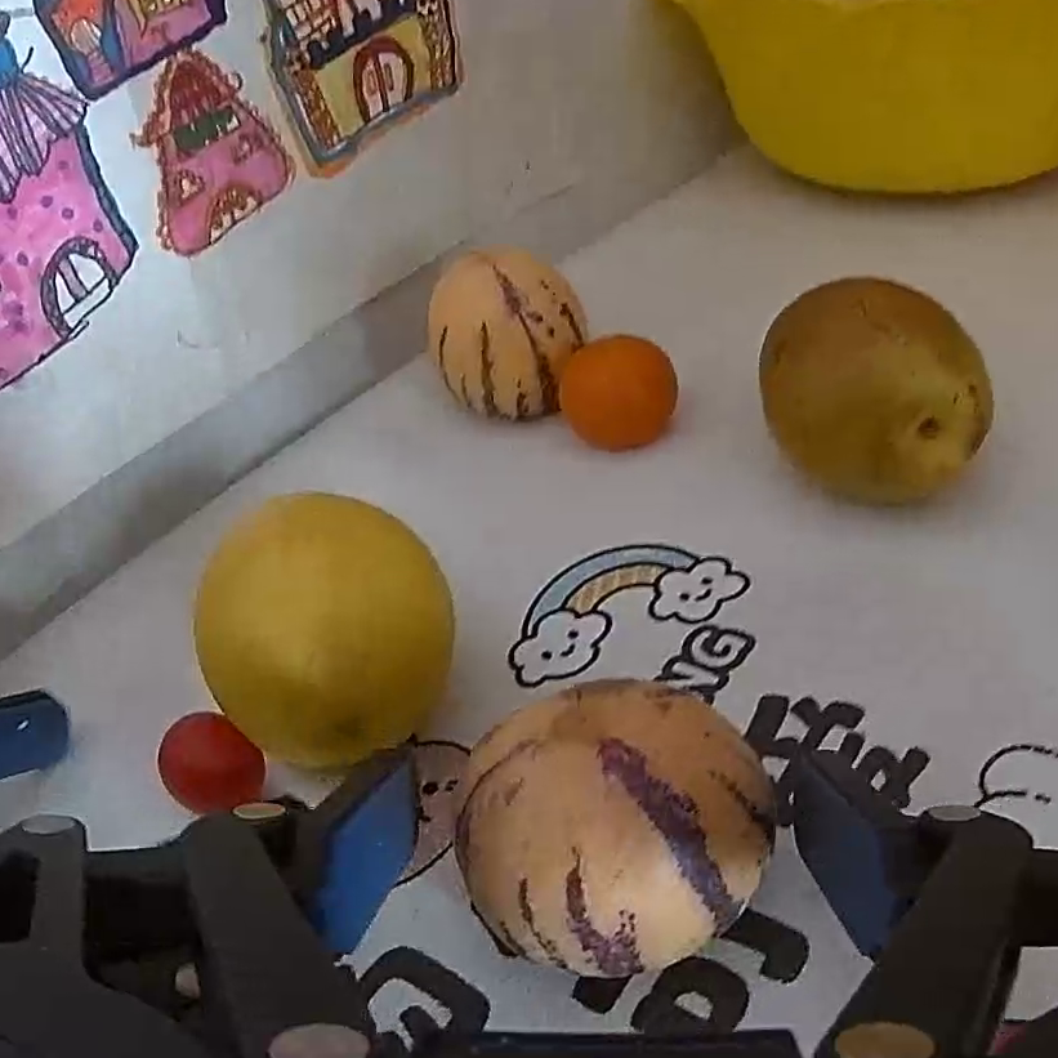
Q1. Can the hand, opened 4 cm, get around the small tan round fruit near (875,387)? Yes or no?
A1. No.

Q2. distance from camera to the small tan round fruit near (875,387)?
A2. About 21 cm.

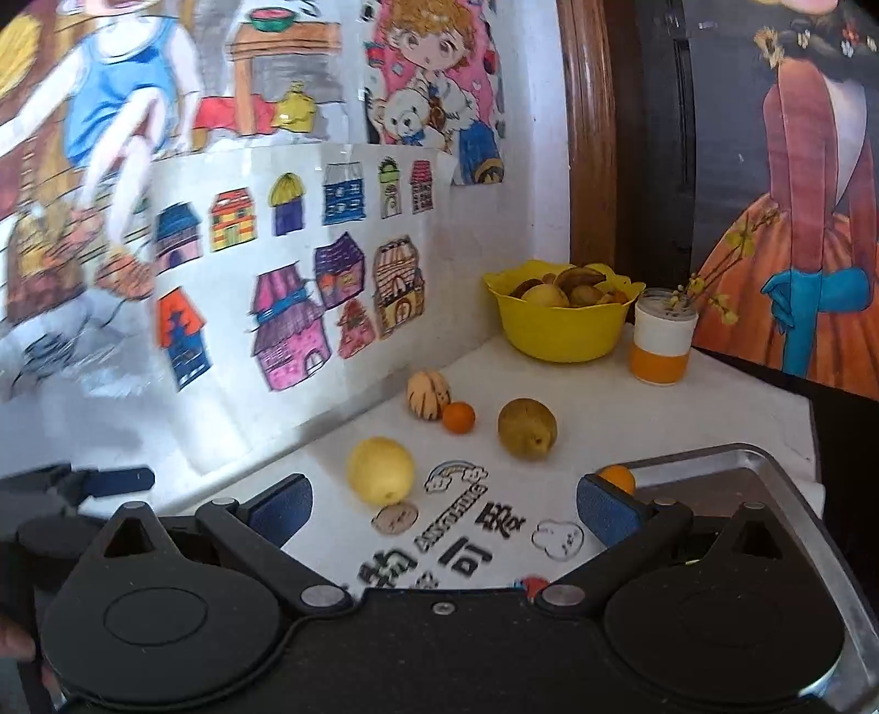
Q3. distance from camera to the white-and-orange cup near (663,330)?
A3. About 43 cm.

